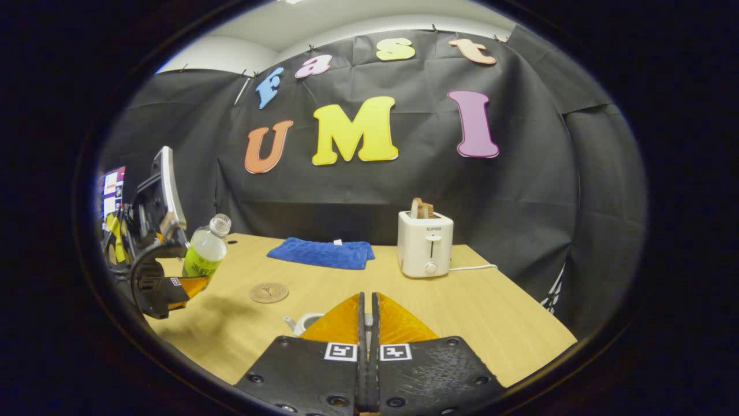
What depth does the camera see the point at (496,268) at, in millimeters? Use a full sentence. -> In this image, the depth of the point at (496,268) is roughly 451 millimeters.
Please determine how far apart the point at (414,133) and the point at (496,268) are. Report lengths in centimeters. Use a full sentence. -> The distance of the point at (414,133) from the point at (496,268) is about 58.1 centimeters.
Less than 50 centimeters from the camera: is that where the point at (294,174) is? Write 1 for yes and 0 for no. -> 0
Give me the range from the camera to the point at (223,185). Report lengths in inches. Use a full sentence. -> In camera coordinates, the point at (223,185) has a depth of 37.1 inches.
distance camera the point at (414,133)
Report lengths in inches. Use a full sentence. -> Relative to the camera, the point at (414,133) sits at a depth of 23.7 inches.
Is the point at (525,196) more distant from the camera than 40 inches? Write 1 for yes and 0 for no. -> 0
